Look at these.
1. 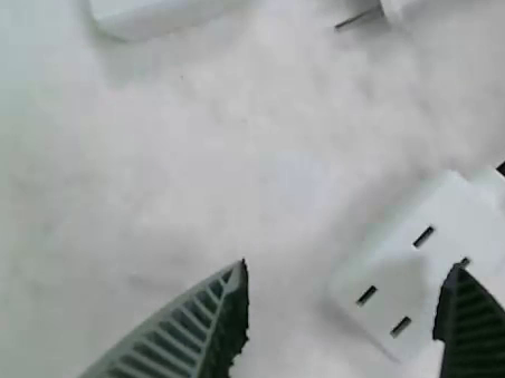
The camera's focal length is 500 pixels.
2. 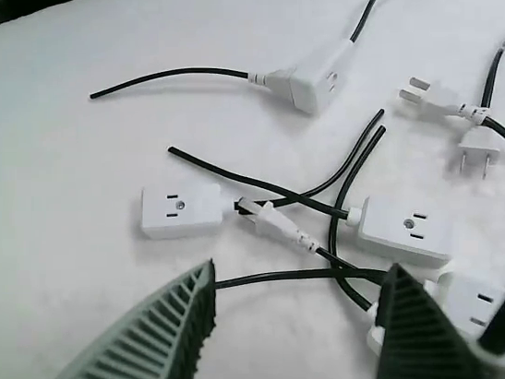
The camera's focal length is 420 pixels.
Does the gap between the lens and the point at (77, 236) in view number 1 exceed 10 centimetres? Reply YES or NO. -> YES
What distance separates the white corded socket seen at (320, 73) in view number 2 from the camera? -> I'd estimate 26.6 centimetres.
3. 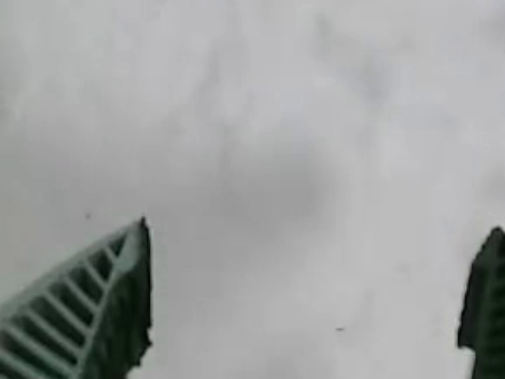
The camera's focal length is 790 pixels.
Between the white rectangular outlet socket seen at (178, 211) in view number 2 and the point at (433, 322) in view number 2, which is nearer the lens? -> Pretty sure it's the point at (433, 322) in view number 2.
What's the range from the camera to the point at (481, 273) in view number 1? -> The depth is 13.6 centimetres.
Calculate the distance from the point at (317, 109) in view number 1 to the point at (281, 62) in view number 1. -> Looks like 1.9 centimetres.
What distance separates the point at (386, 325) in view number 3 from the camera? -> Close to 16.5 centimetres.
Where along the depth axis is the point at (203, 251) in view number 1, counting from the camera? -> Close to 16.7 centimetres.
